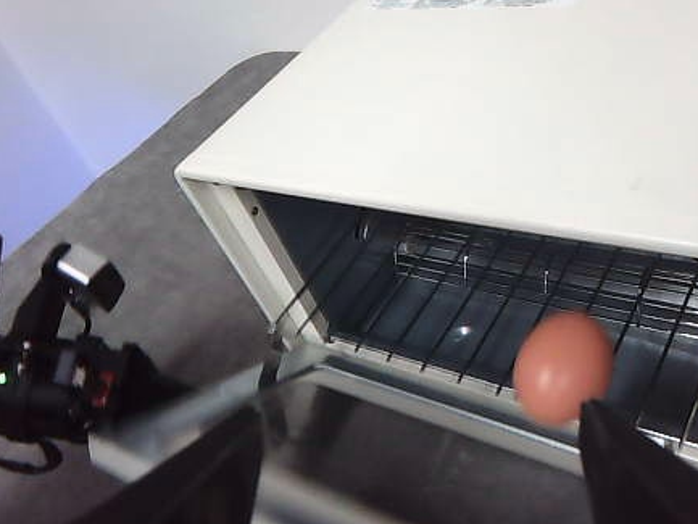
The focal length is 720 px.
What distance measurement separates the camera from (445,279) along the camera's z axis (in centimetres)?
54.5

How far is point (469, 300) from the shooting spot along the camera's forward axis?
525 millimetres

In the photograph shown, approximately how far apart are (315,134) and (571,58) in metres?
0.140

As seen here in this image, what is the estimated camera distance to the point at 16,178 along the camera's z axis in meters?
1.463

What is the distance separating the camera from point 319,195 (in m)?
0.355

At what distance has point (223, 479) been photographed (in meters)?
0.104

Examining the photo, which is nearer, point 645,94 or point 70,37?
point 645,94

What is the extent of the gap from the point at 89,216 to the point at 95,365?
39.6 cm

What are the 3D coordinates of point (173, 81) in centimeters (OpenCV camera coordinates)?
(-27.0, -28.0, 115.7)

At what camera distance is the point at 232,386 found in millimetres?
571

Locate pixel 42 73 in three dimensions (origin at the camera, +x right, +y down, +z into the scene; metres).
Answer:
(-0.542, -0.337, 1.358)

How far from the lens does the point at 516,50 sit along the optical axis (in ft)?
1.280

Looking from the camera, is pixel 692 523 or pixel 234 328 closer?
pixel 692 523

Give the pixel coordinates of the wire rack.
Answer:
(503, 294)

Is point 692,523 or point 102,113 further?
point 102,113

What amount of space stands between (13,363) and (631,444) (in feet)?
1.384

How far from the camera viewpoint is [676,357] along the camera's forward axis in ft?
1.411

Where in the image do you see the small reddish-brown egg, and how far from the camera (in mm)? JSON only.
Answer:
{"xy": [563, 370], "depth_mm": 346}

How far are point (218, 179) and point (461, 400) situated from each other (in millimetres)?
194
